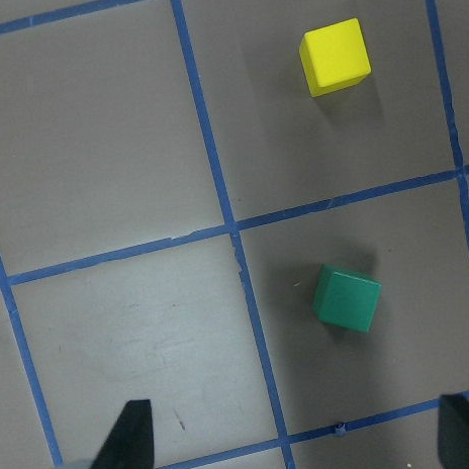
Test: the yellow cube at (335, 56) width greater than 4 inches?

Nope

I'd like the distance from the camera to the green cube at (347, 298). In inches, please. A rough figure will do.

17 inches

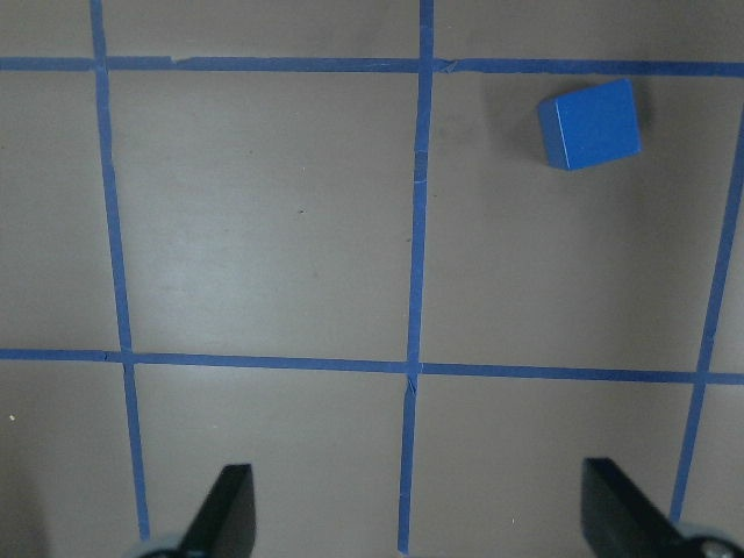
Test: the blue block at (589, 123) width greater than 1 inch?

Yep

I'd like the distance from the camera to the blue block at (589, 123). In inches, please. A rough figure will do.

14 inches

